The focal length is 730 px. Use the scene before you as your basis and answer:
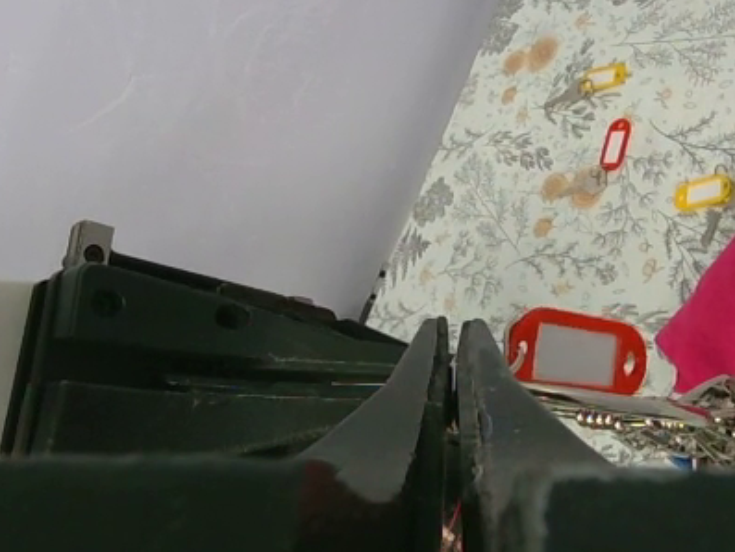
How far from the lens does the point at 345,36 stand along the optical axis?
0.81 metres

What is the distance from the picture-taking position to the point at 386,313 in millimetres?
810

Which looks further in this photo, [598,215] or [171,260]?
[171,260]

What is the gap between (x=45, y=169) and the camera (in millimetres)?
718

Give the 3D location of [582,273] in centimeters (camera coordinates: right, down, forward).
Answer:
(17.9, -0.2, 59.0)

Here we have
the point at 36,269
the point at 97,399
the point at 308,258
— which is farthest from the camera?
the point at 308,258

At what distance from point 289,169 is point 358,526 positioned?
0.80 meters

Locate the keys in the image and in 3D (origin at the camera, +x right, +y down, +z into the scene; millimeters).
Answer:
[613,143], at (211, -114, 599)

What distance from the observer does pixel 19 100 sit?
69.2cm

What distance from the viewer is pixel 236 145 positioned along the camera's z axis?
31.14 inches

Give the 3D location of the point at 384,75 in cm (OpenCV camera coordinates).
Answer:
(2.0, -23.4, 84.2)

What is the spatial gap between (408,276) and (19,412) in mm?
605

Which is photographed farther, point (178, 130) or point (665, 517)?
point (178, 130)

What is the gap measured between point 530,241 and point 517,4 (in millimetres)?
292

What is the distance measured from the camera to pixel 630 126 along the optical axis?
0.59m

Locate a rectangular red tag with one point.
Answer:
[578, 347]

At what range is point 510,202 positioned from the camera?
2.266 feet

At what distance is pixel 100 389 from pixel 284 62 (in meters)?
0.65

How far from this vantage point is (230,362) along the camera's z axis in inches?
8.22
